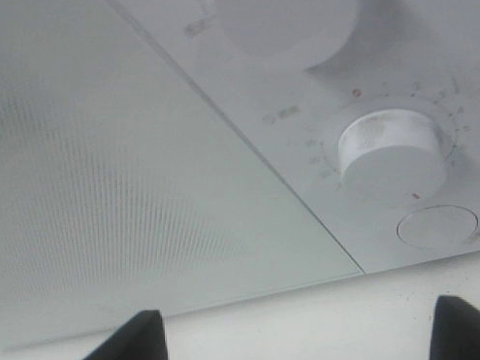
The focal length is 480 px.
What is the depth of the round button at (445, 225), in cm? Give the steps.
Actual size ≈ 3.5 cm
Edges: (398, 234), (478, 220)
Size in the image = sqrt((478 - 398)^2 + (234 - 220)^2) = 81 px
Depth = focal length * actual size / size in the image = 480 * 3.5 / 81 = 20.7 cm
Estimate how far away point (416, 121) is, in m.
0.163
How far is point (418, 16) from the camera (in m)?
0.135
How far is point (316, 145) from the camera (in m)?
0.177
